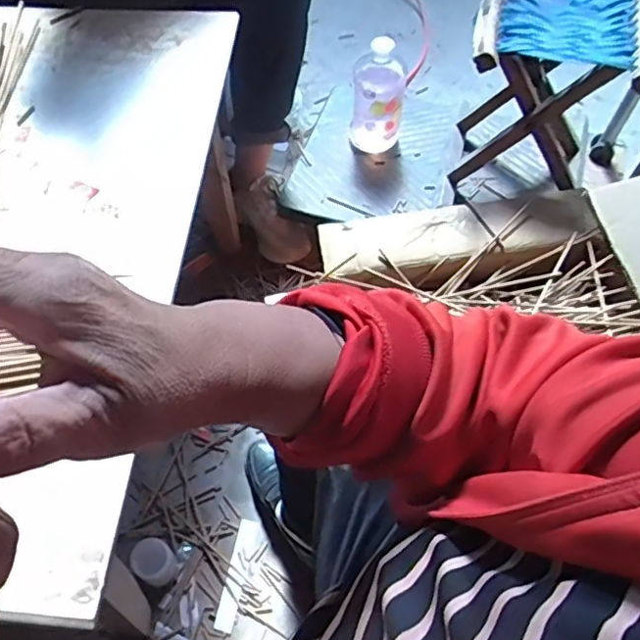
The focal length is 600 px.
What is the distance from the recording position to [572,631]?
0.621 ft

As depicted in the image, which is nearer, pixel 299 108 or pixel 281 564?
pixel 281 564

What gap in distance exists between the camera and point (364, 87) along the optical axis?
41.74 inches

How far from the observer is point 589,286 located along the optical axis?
0.873 meters

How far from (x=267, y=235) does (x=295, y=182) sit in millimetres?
110

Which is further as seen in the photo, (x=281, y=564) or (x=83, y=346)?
(x=281, y=564)

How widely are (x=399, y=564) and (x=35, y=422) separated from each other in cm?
18.9

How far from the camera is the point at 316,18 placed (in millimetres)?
1606

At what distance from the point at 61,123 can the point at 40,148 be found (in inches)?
1.84

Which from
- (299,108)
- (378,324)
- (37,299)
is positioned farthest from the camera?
(299,108)

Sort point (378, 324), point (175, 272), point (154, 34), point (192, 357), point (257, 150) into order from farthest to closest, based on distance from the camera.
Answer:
point (257, 150)
point (154, 34)
point (175, 272)
point (378, 324)
point (192, 357)

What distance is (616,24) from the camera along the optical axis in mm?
884

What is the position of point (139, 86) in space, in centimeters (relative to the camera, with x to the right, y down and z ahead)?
(-22.8, -29.3, 75.0)

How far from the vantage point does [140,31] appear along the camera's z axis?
0.821 metres

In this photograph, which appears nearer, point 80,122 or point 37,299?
point 37,299

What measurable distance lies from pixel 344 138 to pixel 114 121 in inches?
21.61

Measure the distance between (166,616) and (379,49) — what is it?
0.964 metres

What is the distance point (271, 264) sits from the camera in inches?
44.23

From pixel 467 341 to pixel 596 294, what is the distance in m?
0.625

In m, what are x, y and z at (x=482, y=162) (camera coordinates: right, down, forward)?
(0.287, -0.280, 1.097)

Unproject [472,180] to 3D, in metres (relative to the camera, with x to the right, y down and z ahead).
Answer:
(0.274, -0.250, 1.113)

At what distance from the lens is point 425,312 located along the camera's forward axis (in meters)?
0.304

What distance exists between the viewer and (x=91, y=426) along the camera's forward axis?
17.6 cm
